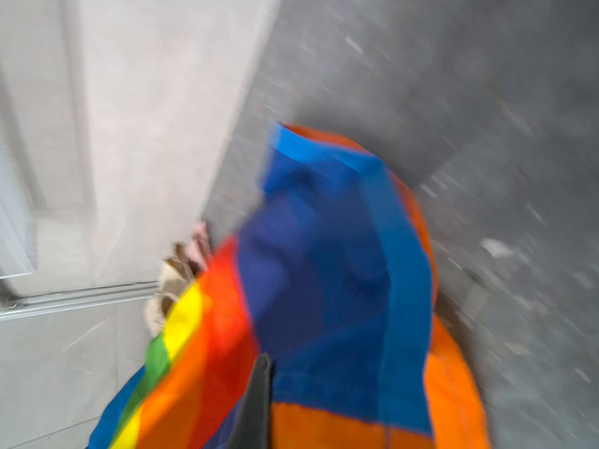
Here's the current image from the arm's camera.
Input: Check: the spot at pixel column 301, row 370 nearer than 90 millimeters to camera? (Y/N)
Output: N
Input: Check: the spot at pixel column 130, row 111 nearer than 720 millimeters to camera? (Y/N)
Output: Y
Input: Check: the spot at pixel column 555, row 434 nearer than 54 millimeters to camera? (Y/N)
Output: N
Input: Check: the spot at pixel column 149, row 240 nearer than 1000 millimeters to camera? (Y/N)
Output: Y
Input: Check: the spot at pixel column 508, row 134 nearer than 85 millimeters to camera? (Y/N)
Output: N
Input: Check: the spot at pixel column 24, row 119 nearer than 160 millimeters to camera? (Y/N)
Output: N
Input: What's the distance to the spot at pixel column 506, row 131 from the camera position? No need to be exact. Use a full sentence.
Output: The image puts the spot at pixel column 506, row 131 at a depth of 138 millimeters.
